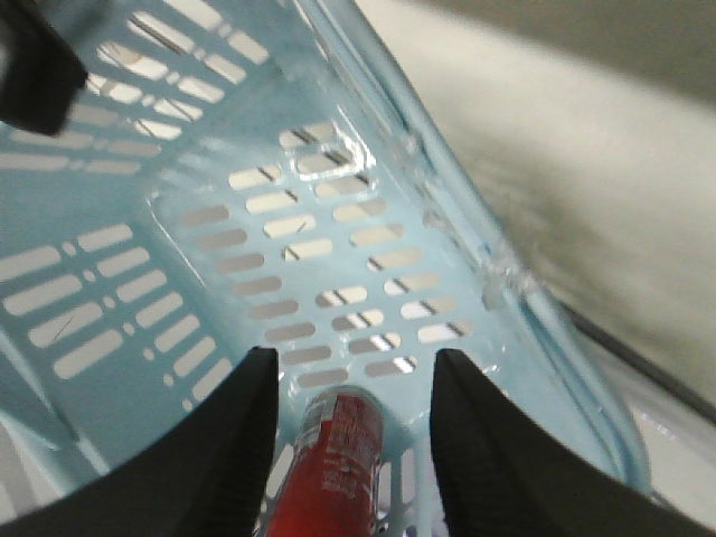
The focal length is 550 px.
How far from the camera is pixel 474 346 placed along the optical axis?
334 millimetres

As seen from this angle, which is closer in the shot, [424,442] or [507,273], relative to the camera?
[507,273]

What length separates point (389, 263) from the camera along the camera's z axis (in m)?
0.355

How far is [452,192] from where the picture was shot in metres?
0.154

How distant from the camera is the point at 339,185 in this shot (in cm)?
35.6

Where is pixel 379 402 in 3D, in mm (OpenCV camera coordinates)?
(14, 100, 365)

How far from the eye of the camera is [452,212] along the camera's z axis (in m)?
0.160

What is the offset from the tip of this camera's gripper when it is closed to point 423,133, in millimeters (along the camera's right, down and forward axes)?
(18, -62, 29)

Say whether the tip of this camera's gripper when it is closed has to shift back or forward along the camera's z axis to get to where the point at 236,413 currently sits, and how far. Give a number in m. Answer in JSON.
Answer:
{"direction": "back", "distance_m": 0.033}

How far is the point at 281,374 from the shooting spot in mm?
352

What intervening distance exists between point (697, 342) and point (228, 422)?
267 mm

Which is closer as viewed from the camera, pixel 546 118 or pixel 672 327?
pixel 672 327

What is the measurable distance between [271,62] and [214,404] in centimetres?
27.3

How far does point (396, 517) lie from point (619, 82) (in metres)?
0.301

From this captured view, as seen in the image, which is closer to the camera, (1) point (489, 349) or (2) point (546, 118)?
(1) point (489, 349)

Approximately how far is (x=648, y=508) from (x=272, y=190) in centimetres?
32.2

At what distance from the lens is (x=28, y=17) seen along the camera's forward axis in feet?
0.498

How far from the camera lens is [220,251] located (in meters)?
0.381

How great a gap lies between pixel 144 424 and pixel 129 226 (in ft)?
0.455

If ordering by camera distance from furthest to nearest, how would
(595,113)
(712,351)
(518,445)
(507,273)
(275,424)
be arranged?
(595,113) → (712,351) → (507,273) → (275,424) → (518,445)

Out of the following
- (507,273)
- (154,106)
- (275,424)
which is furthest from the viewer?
(154,106)

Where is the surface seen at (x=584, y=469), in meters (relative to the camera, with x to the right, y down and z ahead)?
(0.030, 0.029, 0.074)

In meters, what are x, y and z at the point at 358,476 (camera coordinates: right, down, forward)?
(0.000, 0.125, 0.307)

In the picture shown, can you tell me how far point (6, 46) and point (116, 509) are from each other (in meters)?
0.143

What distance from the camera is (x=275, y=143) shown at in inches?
13.96

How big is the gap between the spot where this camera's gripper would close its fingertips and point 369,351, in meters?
0.249

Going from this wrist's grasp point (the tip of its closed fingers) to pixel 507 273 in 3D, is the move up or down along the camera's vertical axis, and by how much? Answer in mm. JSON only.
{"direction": "up", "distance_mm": 24}
